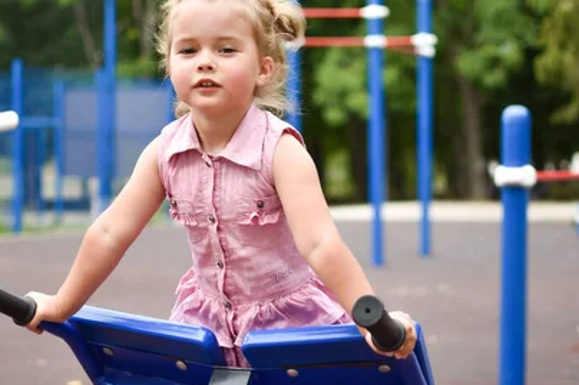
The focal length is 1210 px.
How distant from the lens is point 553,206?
72.9 feet

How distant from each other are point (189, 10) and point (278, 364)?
70 centimetres

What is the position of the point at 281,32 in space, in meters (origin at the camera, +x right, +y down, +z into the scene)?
(-0.02, -0.33, 2.45)

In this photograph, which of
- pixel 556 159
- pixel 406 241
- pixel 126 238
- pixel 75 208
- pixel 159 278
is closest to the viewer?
pixel 126 238

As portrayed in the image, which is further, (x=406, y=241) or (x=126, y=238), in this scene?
(x=406, y=241)

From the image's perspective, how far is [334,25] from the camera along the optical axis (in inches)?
1096

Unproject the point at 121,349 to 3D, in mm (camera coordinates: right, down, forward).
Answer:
(-315, 294, 2260)

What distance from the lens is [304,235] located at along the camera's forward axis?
223 centimetres

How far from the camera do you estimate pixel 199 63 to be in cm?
226

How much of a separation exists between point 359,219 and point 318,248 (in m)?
16.1

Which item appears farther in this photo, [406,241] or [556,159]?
[556,159]

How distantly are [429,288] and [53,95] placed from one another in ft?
34.1

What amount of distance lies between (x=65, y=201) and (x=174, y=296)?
11662mm

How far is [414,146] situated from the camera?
3367 cm

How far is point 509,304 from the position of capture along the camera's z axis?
4.72 m

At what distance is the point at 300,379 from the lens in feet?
6.93

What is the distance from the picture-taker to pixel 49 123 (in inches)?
664

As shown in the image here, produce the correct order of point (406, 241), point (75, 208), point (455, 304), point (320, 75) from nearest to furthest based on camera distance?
point (455, 304) < point (406, 241) < point (75, 208) < point (320, 75)

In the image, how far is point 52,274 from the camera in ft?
32.8

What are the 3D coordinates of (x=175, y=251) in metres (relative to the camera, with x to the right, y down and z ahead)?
(-1.18, 0.61, 12.58)

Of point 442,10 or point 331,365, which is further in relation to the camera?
point 442,10

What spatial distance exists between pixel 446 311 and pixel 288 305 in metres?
5.37

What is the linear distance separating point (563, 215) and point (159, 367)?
17.3m
